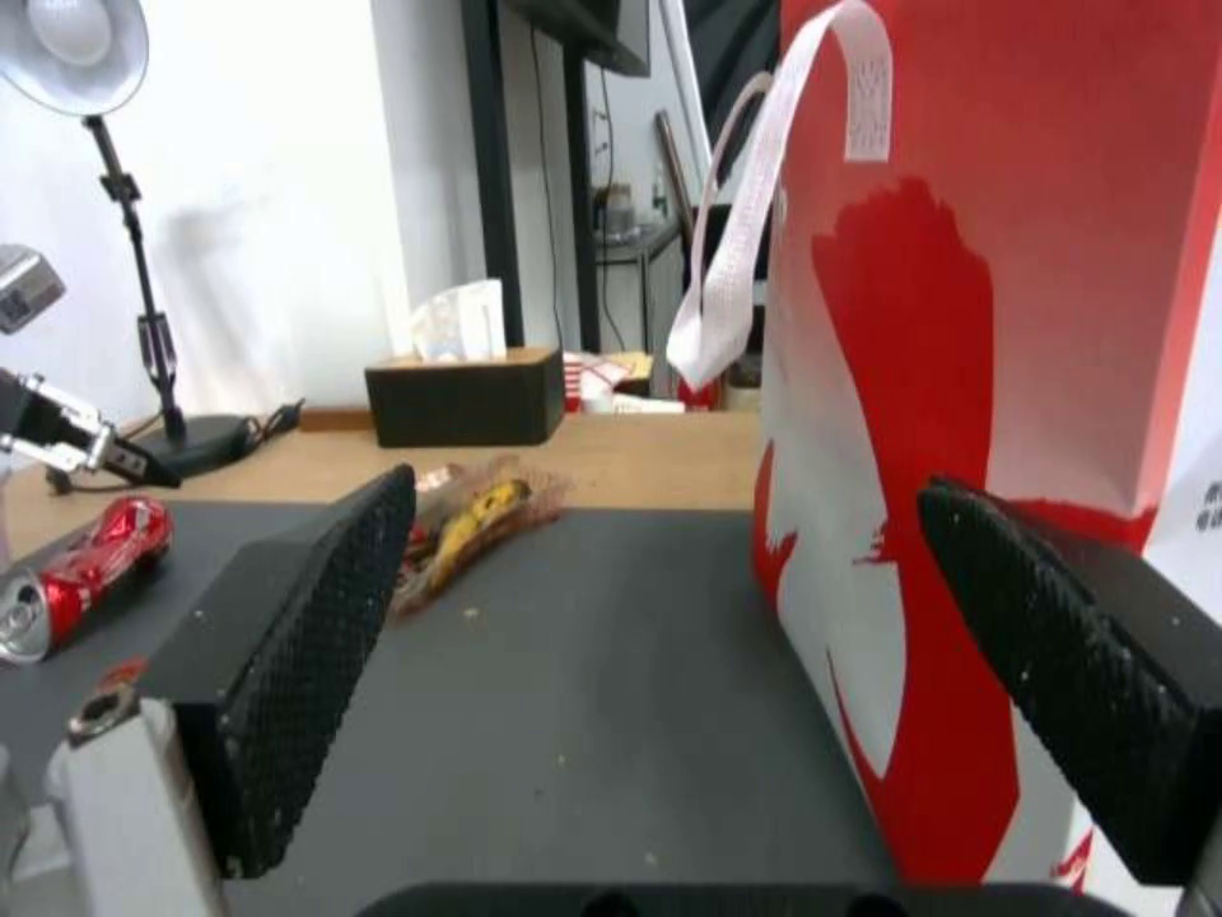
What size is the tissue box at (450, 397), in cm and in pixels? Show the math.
Real size: about 24.0 cm
Edges: (370, 398), (563, 396)
Size in the image = sqrt((563 - 370)^2 + (398 - 396)^2) = 193 px
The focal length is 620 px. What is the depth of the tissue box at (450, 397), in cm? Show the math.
Depth = focal length * real size / size in the image = 620 * 24.0 / 193 = 77.1 cm
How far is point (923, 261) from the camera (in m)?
0.187
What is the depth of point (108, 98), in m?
0.581
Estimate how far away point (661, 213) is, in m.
2.380
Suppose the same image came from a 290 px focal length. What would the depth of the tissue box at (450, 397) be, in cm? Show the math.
Depth = focal length * real size / size in the image = 290 * 24.0 / 193 = 36.1 cm
